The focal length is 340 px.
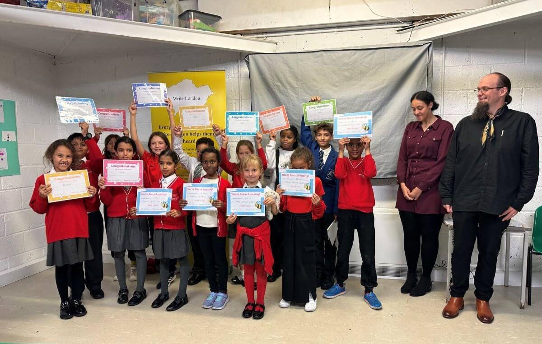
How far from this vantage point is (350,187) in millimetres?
2598

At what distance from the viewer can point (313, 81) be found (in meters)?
3.21

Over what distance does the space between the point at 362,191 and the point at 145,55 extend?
2.70 meters

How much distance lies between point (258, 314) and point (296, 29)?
8.70 ft

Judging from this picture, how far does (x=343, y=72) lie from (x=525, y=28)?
1580 mm

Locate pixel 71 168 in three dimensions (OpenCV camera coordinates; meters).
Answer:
(-1.46, -0.02, 2.49)

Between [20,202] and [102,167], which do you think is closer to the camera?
[102,167]

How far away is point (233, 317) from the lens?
244 cm

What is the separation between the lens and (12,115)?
3328 mm

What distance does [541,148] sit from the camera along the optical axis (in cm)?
303

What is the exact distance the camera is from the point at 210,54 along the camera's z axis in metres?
3.54

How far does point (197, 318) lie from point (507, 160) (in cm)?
237

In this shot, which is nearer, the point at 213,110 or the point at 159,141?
the point at 159,141

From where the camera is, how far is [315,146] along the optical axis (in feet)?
9.58

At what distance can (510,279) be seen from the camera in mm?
2986

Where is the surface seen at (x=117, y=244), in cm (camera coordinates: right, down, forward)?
(-117, 56, 260)

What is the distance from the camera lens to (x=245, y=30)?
11.4 feet

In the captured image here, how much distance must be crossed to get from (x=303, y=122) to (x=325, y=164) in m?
0.50

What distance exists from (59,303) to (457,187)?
10.5 ft

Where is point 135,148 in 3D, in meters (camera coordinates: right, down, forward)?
(-1.09, -0.19, 2.75)
